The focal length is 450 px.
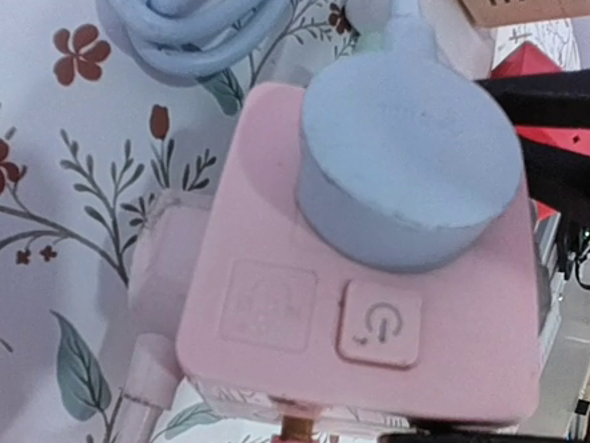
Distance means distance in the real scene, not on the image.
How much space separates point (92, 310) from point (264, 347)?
0.068m

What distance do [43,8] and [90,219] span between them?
0.185ft

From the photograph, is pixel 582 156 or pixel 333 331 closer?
pixel 333 331

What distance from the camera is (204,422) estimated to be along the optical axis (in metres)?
0.136

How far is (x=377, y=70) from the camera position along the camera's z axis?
69mm

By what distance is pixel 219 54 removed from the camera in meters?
0.126

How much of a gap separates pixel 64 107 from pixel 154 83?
27 millimetres

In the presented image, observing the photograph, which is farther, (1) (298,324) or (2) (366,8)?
(2) (366,8)

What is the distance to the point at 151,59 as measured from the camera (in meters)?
0.115

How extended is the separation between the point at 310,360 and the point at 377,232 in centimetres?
2.0

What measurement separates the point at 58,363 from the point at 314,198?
8.5cm

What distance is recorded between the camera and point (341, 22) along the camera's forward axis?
6.64 inches

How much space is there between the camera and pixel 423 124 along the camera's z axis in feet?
0.210

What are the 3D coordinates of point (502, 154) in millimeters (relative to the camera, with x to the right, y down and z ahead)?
(31, -10, 63)

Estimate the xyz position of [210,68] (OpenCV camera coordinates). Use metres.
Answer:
(-0.024, -0.044, 0.126)

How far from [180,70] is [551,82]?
94mm

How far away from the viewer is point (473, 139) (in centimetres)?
6.4

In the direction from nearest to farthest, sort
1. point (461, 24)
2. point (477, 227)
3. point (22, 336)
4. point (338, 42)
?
1. point (477, 227)
2. point (22, 336)
3. point (338, 42)
4. point (461, 24)

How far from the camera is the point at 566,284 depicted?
0.463m

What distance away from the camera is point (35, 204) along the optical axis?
0.098 meters

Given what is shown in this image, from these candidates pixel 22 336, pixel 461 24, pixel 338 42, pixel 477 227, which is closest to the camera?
pixel 477 227

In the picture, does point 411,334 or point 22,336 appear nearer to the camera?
point 411,334

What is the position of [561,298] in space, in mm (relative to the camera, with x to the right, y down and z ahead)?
(287, 78, 427)
